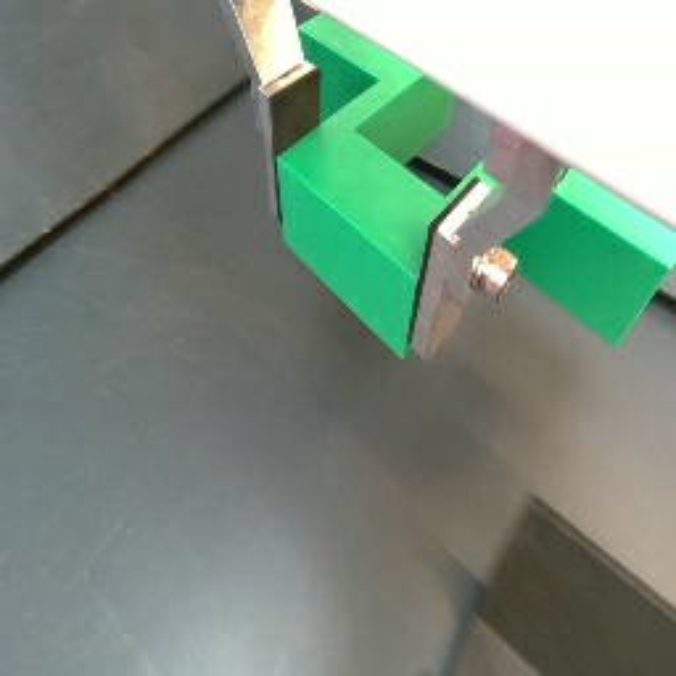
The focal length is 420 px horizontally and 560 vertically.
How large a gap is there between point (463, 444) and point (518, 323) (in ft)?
0.227

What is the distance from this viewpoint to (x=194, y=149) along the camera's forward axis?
29.5cm

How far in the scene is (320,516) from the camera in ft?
0.581

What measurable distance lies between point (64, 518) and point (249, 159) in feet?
0.654

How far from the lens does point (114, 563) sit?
0.546 feet

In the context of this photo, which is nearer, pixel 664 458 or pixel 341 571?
pixel 341 571

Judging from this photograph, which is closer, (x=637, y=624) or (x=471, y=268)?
(x=471, y=268)

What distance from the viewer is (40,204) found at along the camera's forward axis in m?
0.242

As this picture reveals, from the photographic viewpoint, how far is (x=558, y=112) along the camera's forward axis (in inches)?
2.51

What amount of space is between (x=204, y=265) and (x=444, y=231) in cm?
17.0

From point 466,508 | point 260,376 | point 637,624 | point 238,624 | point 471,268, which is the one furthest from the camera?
point 260,376

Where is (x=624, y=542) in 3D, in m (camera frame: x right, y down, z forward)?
(0.124, 0.064, 0.173)

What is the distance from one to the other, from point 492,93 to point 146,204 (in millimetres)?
248

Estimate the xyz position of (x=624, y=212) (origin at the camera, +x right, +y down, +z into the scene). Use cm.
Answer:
(10.1, -3.3, 14.0)

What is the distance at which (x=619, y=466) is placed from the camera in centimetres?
18.9

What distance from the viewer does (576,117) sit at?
0.062m

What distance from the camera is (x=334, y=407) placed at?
20.1 centimetres

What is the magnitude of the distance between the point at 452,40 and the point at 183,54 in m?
0.283

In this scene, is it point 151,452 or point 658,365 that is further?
point 658,365

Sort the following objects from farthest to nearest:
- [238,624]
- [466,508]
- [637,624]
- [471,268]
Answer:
[466,508] → [238,624] → [637,624] → [471,268]

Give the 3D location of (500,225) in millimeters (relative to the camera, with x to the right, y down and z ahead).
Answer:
(42, -21, 100)

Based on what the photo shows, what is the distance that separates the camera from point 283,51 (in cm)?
14.3

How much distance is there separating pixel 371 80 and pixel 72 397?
0.181m
